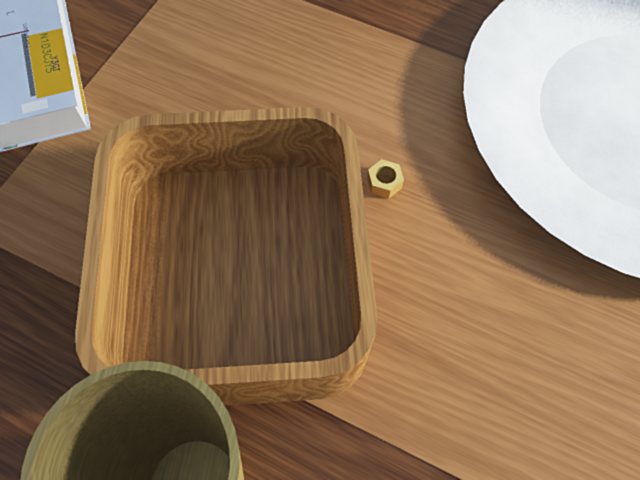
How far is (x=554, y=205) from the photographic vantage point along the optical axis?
34.2cm

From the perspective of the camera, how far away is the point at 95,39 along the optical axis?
0.41 metres

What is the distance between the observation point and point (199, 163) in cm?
35.3

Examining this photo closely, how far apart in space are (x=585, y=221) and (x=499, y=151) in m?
0.06

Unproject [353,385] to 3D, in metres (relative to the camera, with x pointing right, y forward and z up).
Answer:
(0.018, 0.311, -0.076)

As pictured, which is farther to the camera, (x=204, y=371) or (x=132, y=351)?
(x=132, y=351)

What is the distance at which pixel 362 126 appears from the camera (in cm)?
38.2

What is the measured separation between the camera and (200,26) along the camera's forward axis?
417mm

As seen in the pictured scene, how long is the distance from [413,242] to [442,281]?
0.094ft

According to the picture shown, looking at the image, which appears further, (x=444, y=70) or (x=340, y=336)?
(x=444, y=70)

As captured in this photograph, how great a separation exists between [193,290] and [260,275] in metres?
0.04

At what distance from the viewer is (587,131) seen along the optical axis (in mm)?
377

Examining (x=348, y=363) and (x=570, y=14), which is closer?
(x=348, y=363)

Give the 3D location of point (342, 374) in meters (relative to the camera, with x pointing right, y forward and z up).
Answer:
(0.010, 0.266, -0.060)

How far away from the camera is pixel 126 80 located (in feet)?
1.30

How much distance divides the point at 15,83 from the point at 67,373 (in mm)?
182

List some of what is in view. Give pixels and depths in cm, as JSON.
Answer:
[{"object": "nut", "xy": [388, 171], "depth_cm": 36.2}]

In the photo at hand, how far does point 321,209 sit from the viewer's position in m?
0.35
